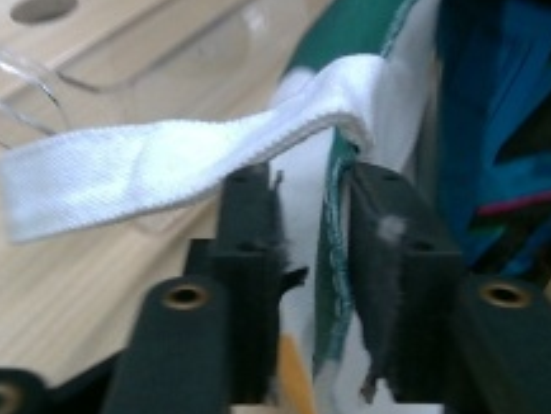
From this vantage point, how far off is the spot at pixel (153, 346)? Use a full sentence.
The spot at pixel (153, 346) appears at a camera distance of 0.062 m.
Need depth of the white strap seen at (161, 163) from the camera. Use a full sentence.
Looking through the camera, the white strap seen at (161, 163) is about 0.109 m away.
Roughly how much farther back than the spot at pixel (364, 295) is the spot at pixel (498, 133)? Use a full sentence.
The additional distance from the camera to the spot at pixel (498, 133), beyond the spot at pixel (364, 295), is 0.088 m.
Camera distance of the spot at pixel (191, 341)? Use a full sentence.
Judging by eye, the spot at pixel (191, 341) is 0.063 m from the camera.
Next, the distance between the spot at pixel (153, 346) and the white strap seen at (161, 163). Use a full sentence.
The vector from the spot at pixel (153, 346) to the white strap seen at (161, 163) has a length of 0.054 m.
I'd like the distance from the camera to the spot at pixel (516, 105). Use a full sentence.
The spot at pixel (516, 105) is at a depth of 0.172 m.
